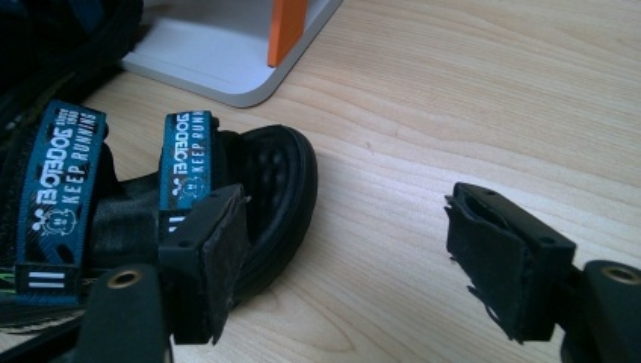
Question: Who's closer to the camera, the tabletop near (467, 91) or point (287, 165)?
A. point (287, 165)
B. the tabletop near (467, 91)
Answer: A

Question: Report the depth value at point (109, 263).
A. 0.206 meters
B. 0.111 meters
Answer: B

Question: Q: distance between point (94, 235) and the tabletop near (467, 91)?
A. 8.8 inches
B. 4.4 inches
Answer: A

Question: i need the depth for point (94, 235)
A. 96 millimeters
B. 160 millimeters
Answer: B

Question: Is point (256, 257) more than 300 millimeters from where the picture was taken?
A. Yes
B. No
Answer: B

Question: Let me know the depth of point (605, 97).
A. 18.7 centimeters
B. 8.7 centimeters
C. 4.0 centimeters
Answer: A

